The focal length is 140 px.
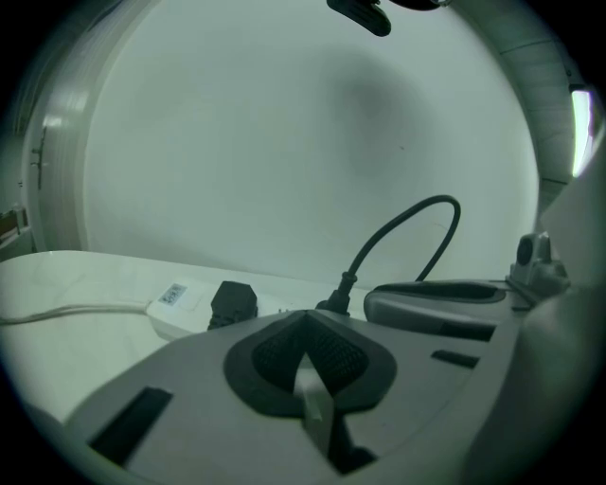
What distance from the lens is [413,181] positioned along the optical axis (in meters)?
0.180

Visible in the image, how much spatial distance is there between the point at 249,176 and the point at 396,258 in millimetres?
267

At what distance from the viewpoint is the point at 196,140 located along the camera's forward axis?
0.134 metres

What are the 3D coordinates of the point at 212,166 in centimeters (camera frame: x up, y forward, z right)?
(9.5, 15.0, -11.4)

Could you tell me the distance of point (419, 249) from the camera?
0.227 m

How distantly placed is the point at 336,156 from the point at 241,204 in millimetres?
134

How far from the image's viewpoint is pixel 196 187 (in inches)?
6.23

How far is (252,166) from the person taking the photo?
156mm

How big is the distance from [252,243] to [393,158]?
0.774 feet

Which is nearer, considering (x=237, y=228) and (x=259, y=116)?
(x=259, y=116)

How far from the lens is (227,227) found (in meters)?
0.184

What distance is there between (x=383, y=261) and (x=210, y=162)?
0.303m

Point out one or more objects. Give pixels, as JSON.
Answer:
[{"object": "strip", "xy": [180, 306]}]

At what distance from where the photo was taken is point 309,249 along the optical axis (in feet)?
0.691

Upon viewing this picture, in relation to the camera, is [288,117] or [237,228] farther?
[237,228]

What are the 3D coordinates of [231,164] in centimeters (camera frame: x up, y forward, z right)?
(9.5, 15.2, -8.8)

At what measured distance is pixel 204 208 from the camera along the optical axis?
17.1 cm
